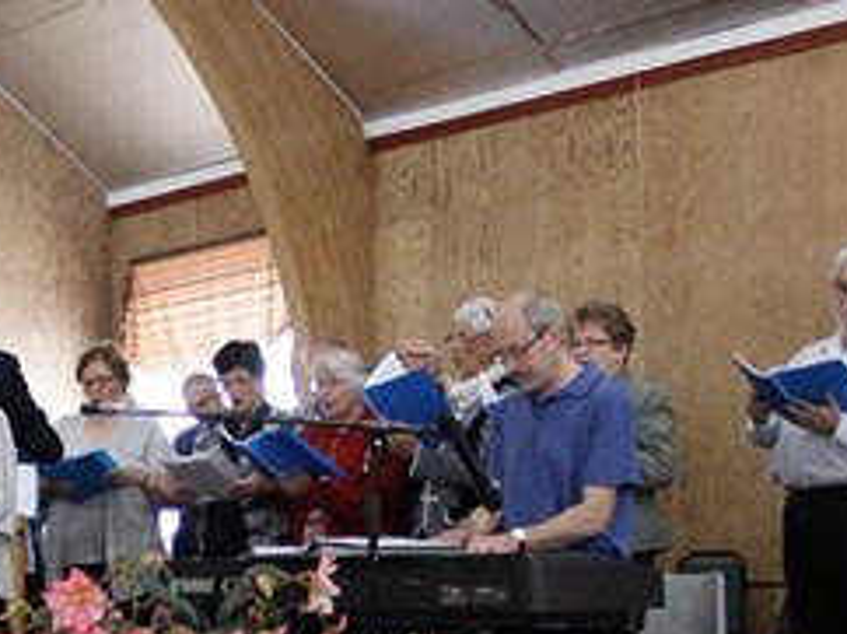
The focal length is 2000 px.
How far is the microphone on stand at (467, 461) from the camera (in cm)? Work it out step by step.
Edges: (479, 414), (494, 510)
Physical span ≈ 20.4 cm
Span in the image = √((494 - 479)² + (510 - 414)²) = 97 px
Distance from the camera = focal length · physical span / span in the image = 2000 · 20.4 / 97 = 420.6 cm
